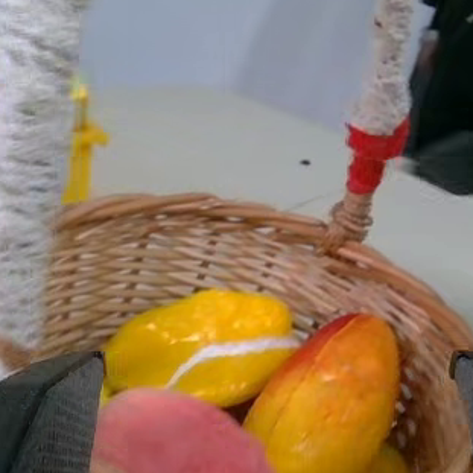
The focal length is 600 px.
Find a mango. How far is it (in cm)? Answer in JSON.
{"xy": [321, 417], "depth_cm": 21.8}
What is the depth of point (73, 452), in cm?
8.8
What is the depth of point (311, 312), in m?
0.300
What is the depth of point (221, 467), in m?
0.186
